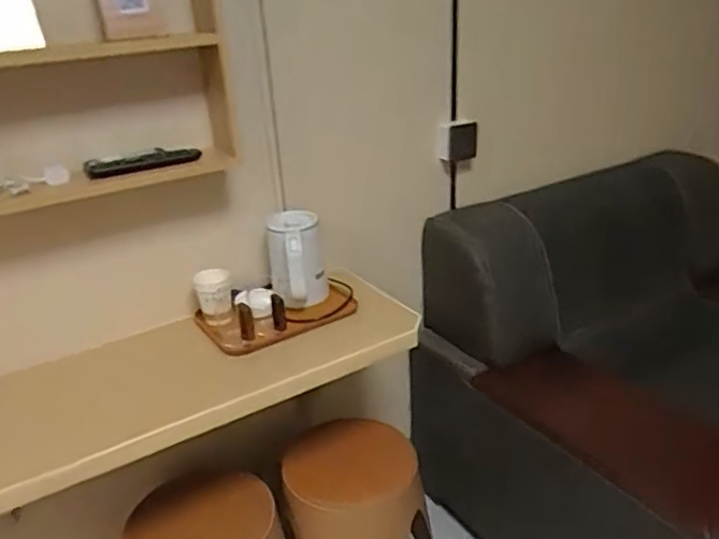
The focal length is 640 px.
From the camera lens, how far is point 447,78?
1.442 meters

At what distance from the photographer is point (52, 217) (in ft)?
4.061

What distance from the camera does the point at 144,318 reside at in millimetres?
1261

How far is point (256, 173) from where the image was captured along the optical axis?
132.1cm

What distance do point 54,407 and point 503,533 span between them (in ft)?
3.441

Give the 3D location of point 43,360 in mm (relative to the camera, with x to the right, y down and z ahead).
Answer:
(-602, 173, 1216)

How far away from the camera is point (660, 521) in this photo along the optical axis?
1144 millimetres

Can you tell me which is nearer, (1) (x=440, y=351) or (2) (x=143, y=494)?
(2) (x=143, y=494)

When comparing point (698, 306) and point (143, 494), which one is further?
point (698, 306)

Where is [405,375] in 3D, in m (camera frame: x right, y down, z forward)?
(0.119, 0.272, 1.646)

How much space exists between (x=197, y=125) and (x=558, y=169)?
885mm

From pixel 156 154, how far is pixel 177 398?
18.15 inches

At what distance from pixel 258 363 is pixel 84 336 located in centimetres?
33.9

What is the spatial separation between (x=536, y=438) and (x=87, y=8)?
1.172m

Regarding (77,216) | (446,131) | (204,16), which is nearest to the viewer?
(204,16)

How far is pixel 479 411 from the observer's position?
147.9 cm

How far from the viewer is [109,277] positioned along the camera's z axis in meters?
1.249

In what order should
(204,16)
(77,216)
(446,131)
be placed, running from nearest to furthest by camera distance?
1. (204,16)
2. (77,216)
3. (446,131)

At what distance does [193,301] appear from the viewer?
1286 millimetres

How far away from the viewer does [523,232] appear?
147.2 cm

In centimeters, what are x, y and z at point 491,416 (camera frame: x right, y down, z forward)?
(30.1, 33.4, 145.4)

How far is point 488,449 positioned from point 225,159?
2.895 ft

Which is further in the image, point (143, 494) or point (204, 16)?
point (143, 494)
